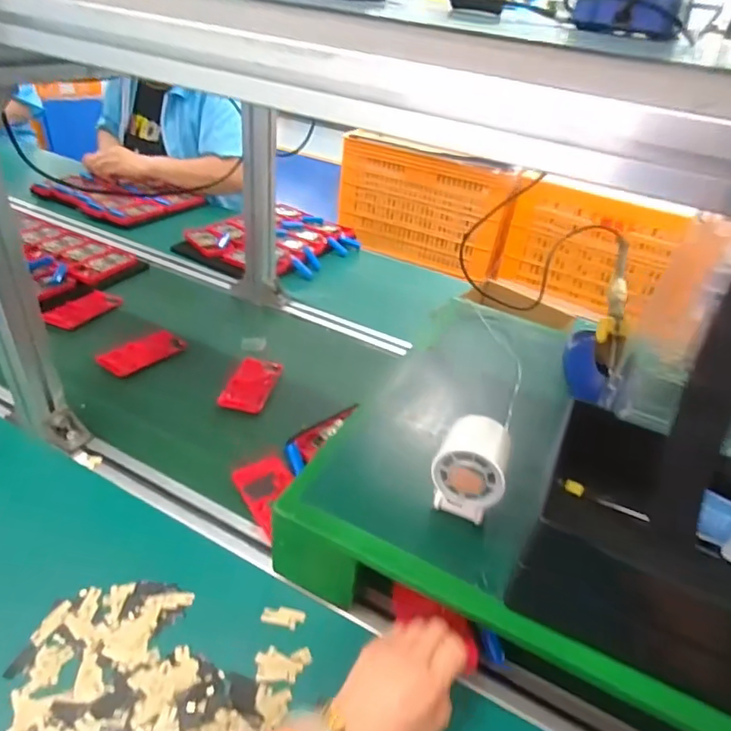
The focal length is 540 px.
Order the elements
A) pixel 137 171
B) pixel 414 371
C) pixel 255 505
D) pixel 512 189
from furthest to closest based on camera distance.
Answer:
pixel 512 189
pixel 137 171
pixel 414 371
pixel 255 505

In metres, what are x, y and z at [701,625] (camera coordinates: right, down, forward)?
(0.314, 0.242, 0.499)

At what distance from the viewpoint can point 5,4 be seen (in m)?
0.424

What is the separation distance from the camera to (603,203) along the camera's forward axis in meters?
1.617

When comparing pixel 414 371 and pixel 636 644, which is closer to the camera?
pixel 636 644

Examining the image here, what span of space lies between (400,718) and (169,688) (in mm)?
201

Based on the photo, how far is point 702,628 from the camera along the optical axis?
1.637 ft

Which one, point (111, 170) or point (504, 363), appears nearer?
point (504, 363)

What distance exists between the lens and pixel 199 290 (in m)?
0.987

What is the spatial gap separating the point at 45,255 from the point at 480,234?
1.363m

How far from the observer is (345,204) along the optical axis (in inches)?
76.36

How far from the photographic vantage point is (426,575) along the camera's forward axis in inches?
18.40

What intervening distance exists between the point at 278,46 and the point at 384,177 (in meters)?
1.620

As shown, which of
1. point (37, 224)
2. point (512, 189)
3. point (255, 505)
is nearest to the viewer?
point (255, 505)

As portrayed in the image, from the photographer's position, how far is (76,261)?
0.972m

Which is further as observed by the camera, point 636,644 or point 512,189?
point 512,189

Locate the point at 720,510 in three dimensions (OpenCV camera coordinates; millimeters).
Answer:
(277, 113, 418)

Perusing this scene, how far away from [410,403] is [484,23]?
51.5cm

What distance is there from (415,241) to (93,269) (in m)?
1.244

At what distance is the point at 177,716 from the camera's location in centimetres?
43.5

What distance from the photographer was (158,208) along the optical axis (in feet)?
3.953

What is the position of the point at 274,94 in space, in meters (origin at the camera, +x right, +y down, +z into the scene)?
(-0.063, -0.189, 0.374)

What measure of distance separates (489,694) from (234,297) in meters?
0.745
